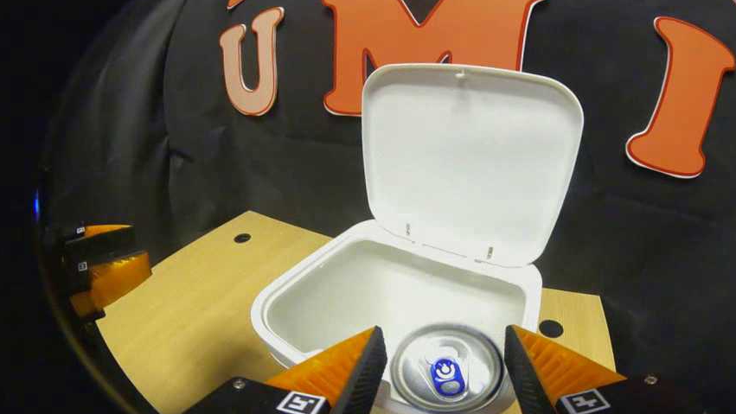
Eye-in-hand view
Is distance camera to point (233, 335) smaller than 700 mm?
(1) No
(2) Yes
2
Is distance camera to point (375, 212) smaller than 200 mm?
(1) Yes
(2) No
2
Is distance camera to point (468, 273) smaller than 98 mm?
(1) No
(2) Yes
1
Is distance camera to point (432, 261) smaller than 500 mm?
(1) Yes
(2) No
1
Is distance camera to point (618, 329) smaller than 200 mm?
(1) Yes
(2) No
2
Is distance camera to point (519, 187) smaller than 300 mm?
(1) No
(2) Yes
2
